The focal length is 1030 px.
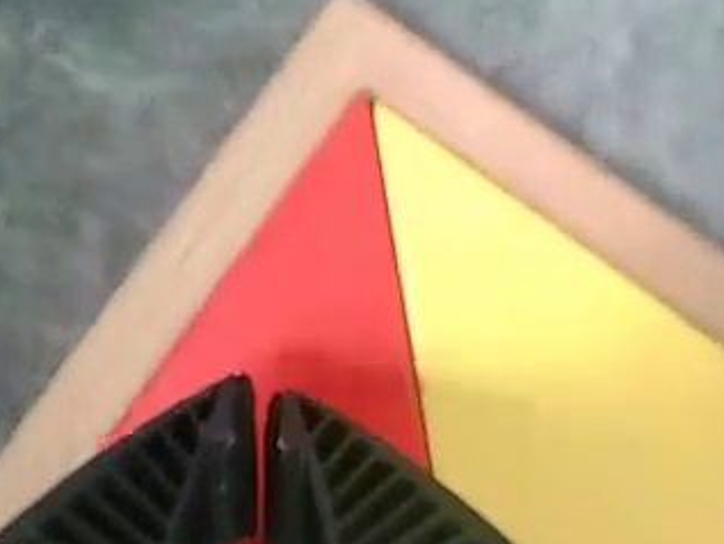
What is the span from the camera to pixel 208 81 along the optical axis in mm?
143

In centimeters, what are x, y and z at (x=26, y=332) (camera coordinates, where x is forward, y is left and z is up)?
(14.1, 4.6, -0.8)

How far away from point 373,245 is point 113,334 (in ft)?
0.118

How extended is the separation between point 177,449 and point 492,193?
2.06 inches

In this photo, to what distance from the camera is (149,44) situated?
14.3 cm

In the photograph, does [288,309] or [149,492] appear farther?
[288,309]

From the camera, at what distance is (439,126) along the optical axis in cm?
13.5

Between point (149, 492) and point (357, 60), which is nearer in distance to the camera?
point (149, 492)

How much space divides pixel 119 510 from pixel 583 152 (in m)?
0.080

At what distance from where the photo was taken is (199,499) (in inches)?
4.34

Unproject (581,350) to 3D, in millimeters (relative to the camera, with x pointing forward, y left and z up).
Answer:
(134, -28, -10)

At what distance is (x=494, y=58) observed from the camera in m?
0.145

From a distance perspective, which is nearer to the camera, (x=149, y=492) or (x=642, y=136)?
(x=149, y=492)

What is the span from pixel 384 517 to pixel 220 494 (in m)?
0.019

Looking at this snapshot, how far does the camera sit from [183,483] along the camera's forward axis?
109mm

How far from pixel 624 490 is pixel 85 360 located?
0.235 ft

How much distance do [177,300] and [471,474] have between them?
4.4 centimetres

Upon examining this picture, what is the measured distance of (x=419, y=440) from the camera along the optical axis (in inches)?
5.29

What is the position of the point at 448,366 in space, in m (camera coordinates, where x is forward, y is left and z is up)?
(0.134, -0.011, -0.012)

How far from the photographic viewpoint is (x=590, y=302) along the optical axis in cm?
13.4

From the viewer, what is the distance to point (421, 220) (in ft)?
0.440
